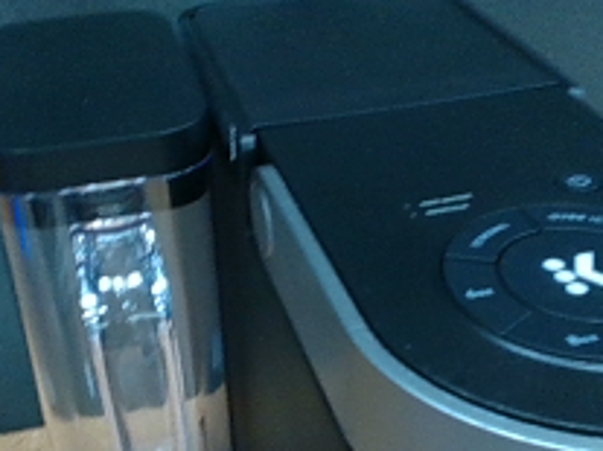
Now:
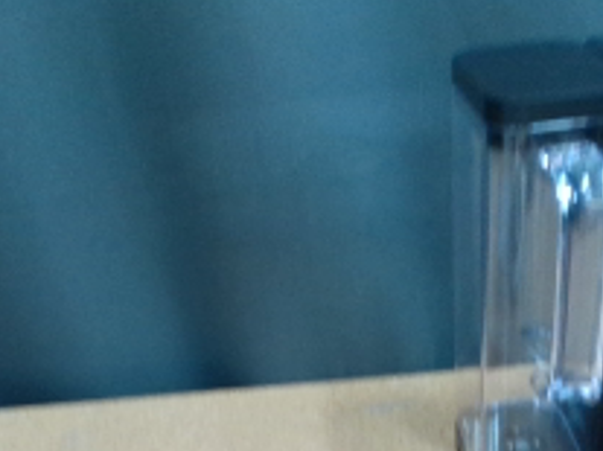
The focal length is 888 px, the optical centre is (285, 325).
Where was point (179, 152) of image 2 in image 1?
out of view
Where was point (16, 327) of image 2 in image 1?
out of view
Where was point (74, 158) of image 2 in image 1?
out of view
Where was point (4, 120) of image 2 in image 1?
out of view
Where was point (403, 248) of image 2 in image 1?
hidden
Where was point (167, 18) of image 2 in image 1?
out of view
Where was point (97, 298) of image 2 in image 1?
out of view
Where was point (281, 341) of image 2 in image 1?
out of view
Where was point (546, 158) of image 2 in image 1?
[77, 238]
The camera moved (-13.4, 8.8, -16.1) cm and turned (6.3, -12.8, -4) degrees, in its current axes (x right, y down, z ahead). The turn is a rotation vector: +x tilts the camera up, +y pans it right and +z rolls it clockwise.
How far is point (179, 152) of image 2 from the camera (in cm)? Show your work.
Match in image 1: out of view, so can't triangulate
Depth by eye ~ 69.2 cm
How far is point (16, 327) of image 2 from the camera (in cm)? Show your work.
Match in image 1: out of view, so can't triangulate
Depth by eye ~ 76.5 cm
